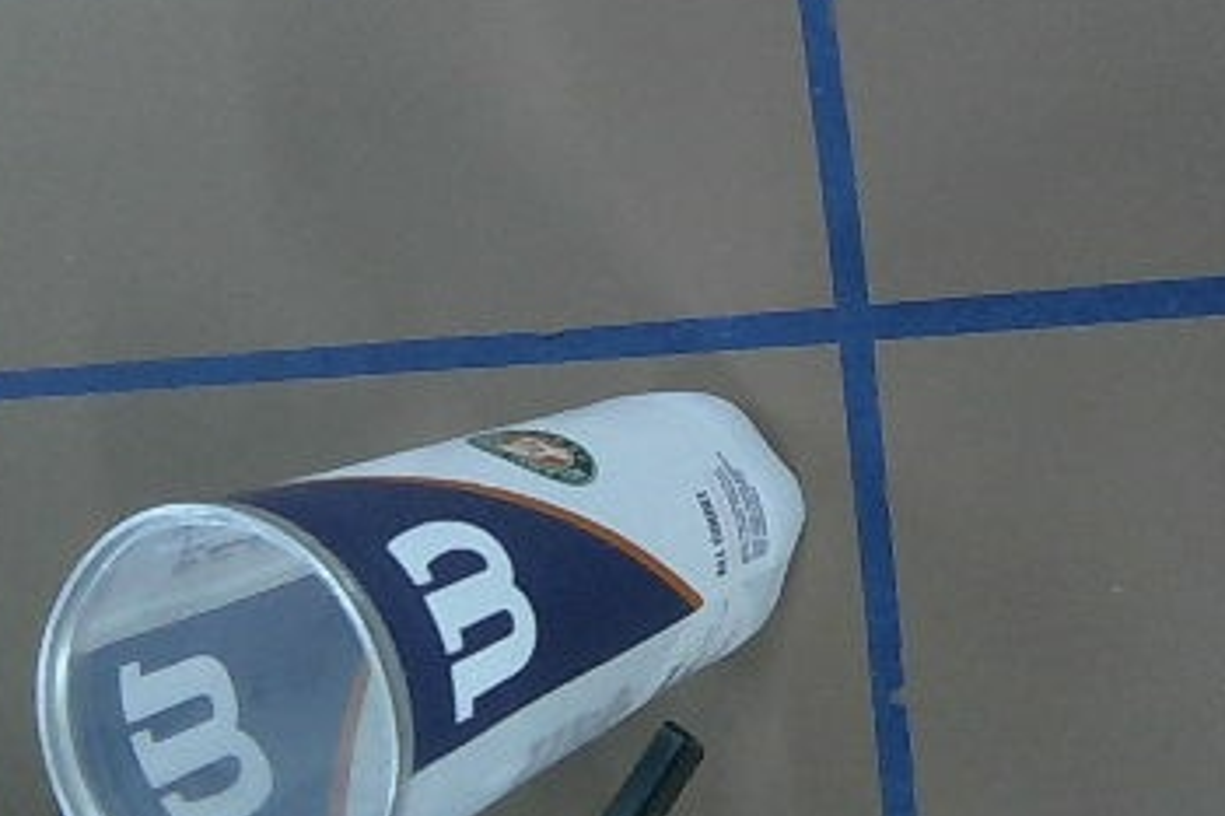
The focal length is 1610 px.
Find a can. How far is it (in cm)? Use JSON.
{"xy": [299, 677], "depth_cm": 33.9}
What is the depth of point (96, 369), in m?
0.559
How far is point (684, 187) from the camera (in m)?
0.467
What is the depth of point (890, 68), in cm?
44.0
